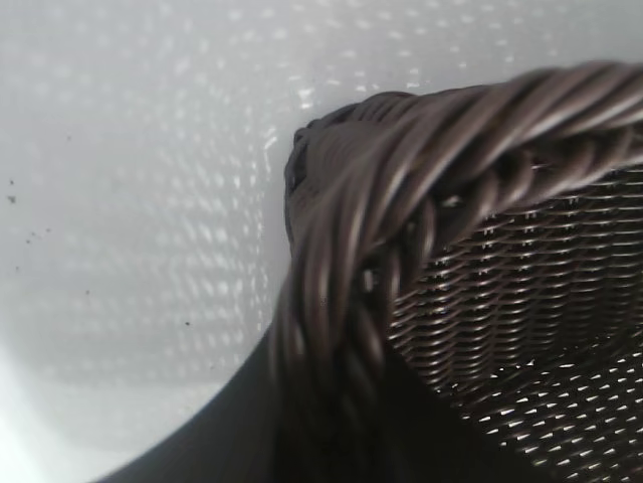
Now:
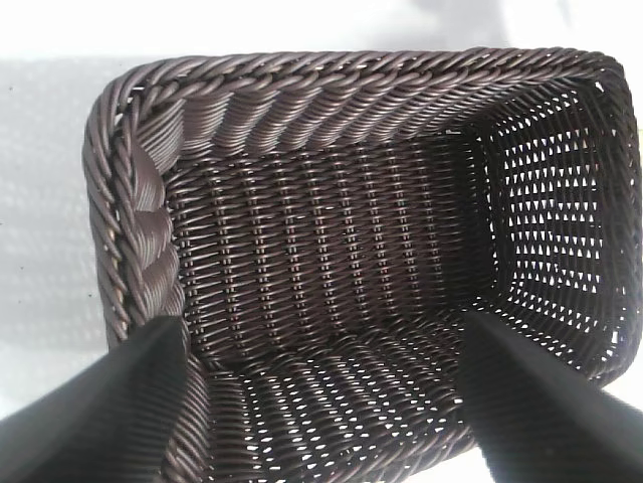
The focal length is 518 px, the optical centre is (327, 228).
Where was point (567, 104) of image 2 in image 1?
out of view
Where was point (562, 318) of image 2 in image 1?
out of view
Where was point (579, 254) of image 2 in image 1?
out of view
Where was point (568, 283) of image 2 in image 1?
out of view
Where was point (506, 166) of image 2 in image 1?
out of view
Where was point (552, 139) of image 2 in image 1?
out of view
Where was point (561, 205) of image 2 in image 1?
out of view
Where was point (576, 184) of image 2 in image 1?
out of view
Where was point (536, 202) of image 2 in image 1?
out of view
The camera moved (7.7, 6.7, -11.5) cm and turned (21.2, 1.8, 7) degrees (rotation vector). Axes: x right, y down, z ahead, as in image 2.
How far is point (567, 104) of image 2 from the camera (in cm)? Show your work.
Same point in image 1: out of view, so can't triangulate
Depth ≈ 30.9 cm
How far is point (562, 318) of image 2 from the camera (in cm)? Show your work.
Same point in image 1: out of view, so can't triangulate
Depth ≈ 33.7 cm
